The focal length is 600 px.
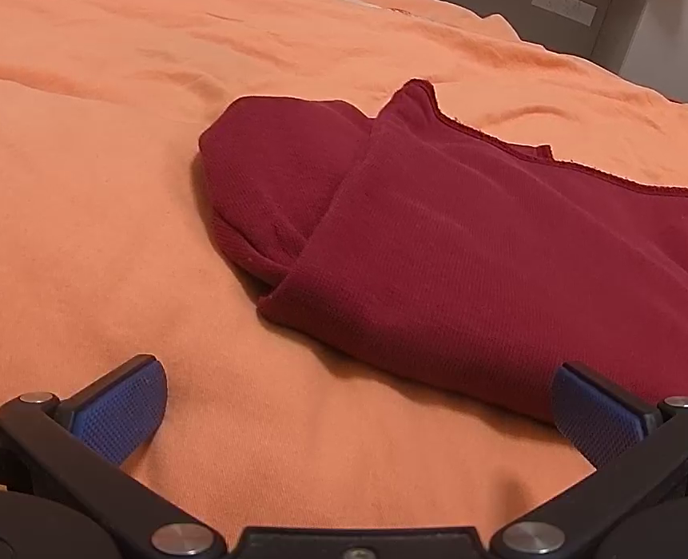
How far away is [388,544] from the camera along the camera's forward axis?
0.063m

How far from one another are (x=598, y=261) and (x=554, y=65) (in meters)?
0.493

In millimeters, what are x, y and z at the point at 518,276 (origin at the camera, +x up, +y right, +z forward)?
(0, 69, 227)

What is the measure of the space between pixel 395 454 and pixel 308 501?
35mm

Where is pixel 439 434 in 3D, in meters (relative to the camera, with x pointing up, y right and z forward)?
(-0.049, 0.030, 0.180)

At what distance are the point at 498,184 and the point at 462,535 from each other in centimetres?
25.7

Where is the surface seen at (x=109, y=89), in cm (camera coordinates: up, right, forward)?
(10.5, -13.4, 30.4)

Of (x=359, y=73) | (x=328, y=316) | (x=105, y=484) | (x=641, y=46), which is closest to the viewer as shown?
(x=105, y=484)

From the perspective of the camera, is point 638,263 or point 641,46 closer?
point 638,263

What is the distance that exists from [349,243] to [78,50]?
0.284 meters

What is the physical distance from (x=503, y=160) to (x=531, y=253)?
106mm

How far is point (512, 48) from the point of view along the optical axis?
0.636 meters

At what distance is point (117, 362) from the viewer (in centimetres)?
14.8

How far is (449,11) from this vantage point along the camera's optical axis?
1.224 meters

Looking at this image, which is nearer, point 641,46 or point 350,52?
point 350,52

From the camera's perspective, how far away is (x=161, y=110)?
300 mm

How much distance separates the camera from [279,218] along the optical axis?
0.669 feet

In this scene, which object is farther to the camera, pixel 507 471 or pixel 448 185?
pixel 448 185

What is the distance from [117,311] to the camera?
0.524 feet

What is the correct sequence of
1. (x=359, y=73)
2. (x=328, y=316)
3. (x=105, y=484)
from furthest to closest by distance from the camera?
(x=359, y=73) → (x=328, y=316) → (x=105, y=484)

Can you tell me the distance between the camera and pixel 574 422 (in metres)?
0.127

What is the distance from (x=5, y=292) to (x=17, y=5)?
40.7 centimetres

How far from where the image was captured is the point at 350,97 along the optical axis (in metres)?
0.450
